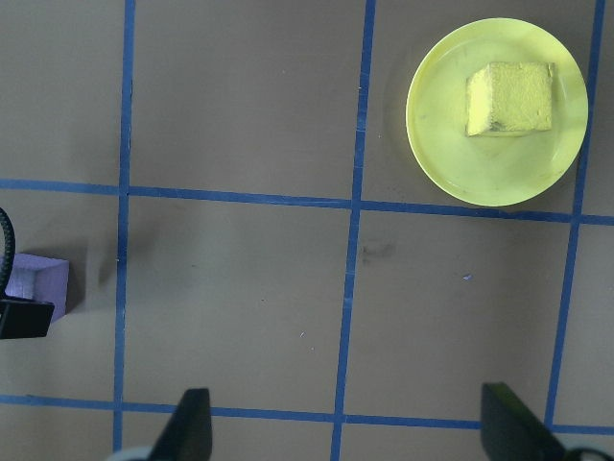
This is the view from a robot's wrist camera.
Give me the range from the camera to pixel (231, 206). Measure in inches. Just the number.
18.5
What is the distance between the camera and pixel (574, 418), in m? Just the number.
0.504
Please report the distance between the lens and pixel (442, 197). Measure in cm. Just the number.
47.2
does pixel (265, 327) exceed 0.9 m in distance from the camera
no
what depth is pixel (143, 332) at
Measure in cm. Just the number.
48.5
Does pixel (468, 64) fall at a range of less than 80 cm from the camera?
yes
